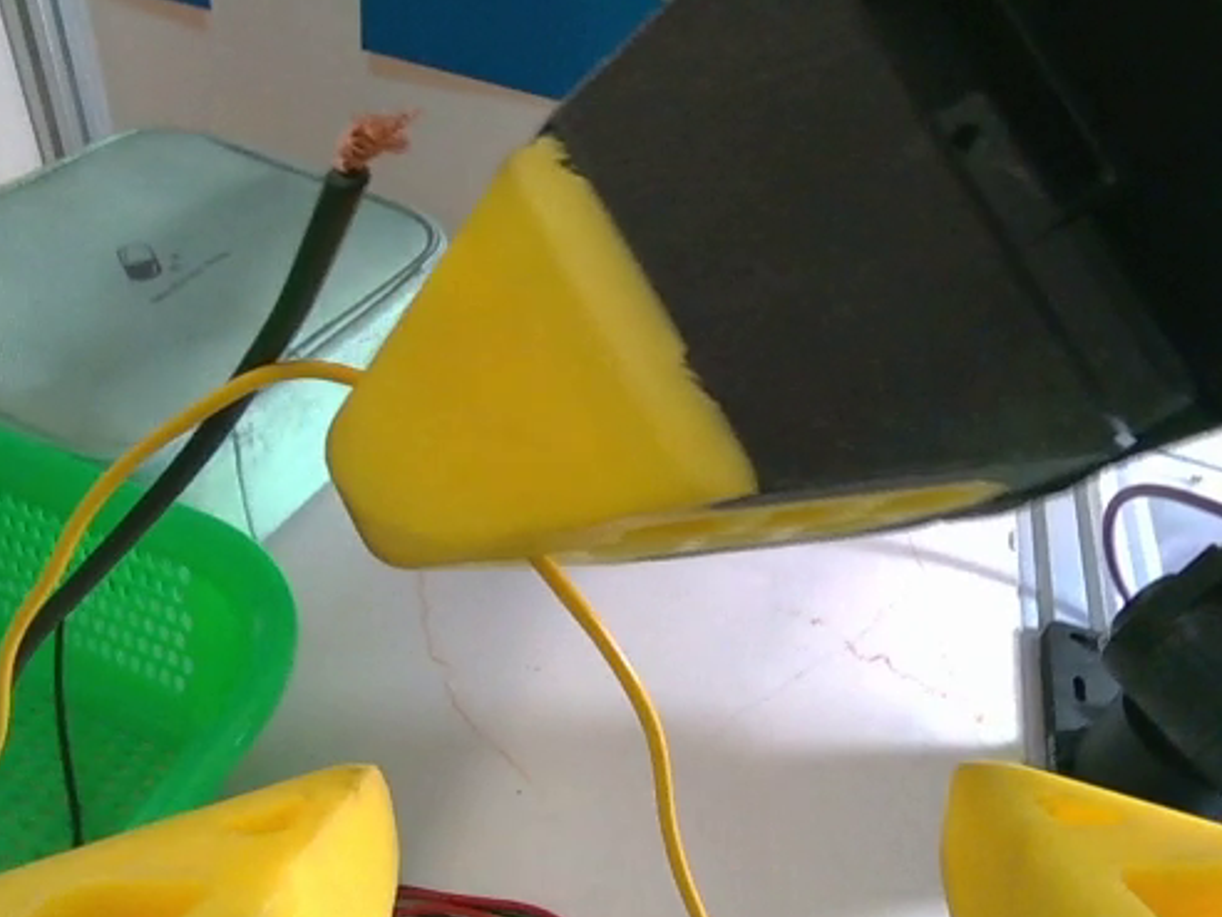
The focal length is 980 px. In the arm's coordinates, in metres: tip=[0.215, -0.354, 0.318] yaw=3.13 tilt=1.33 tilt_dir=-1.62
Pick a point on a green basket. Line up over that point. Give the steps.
Green basket: at (180, 644)
Going straight down, the gripper lands: below the image
Offset right in the image ≈ -0.160 m
Offset up in the image ≈ 0.202 m
Image right, in the arm's axes = (cos(yaw), sin(yaw)) = (cos(3.13), sin(3.13)) = (-1.000, 0.012)
Image up, in the arm's axes = (-sin(yaw), cos(yaw)) = (-0.012, -1.000)
Move = offset right · image right + offset up · image up = -0.160 · (-1.000, 0.012) + 0.202 · (-0.012, -1.000) = (0.158, -0.204) m
Goal = tip + move = (0.215, -0.354) + (0.158, -0.204) = (0.373, -0.558) m
Length of the move = √(0.158² + (-0.204)²) = 0.258 m
Lined up before the move (within 0.02 m)? 0.258 ≥ 0.02, so no
